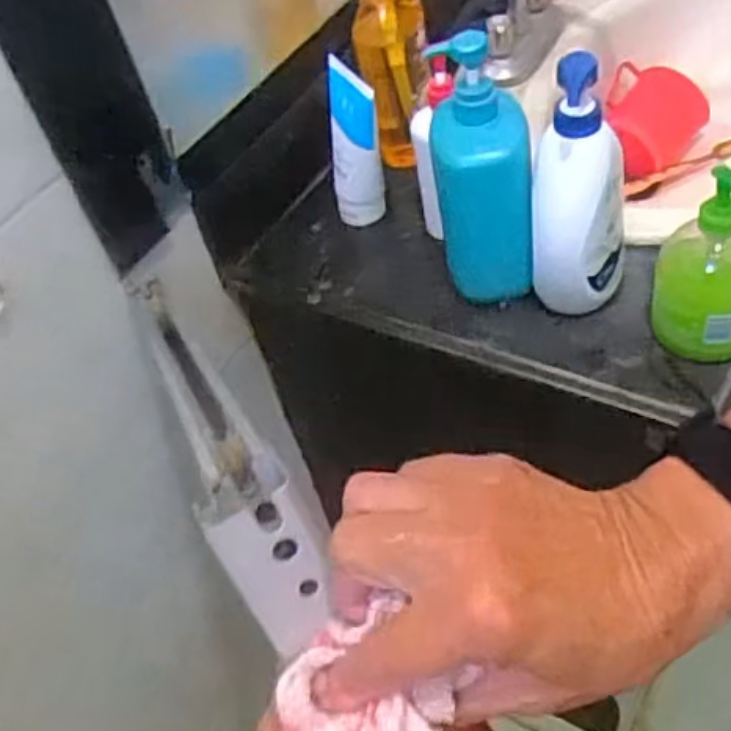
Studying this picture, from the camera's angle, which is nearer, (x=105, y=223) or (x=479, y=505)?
(x=479, y=505)

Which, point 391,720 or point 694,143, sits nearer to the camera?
point 391,720

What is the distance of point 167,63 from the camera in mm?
916

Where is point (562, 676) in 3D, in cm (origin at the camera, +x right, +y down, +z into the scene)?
(6.7, 10.6, 30.5)

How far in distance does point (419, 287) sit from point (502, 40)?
0.343 metres

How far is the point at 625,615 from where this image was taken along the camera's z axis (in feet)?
0.997

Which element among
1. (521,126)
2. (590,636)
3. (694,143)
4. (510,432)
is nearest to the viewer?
(590,636)

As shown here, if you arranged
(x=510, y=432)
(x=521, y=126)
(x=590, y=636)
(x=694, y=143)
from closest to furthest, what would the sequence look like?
1. (x=590, y=636)
2. (x=521, y=126)
3. (x=510, y=432)
4. (x=694, y=143)

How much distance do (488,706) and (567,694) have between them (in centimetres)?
3.0

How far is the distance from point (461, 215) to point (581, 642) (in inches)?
19.32

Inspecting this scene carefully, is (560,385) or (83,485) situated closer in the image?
(560,385)

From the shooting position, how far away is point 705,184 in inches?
40.88

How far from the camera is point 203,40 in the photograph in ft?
2.951

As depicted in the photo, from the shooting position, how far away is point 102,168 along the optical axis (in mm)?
723

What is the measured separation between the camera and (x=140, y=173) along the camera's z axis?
2.471ft

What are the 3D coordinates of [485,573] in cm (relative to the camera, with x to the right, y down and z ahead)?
(4.0, 7.0, 30.0)

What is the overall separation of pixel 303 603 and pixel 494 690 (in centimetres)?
8.0

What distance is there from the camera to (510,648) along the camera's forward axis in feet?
0.966

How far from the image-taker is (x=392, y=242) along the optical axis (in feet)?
2.881

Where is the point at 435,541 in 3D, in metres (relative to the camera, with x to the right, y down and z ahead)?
(0.024, 0.061, 0.309)

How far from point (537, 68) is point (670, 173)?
20.8cm

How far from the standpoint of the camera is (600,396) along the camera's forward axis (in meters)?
0.718

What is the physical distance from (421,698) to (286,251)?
607 millimetres
